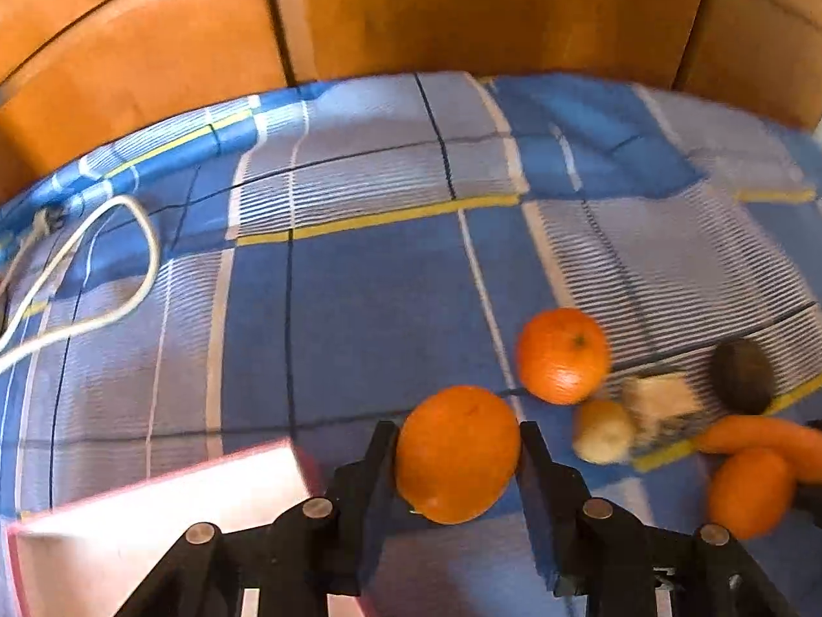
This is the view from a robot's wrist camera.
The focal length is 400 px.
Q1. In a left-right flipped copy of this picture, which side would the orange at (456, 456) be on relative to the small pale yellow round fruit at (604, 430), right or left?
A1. right

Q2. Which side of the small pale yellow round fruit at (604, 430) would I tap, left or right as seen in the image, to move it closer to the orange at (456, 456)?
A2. right

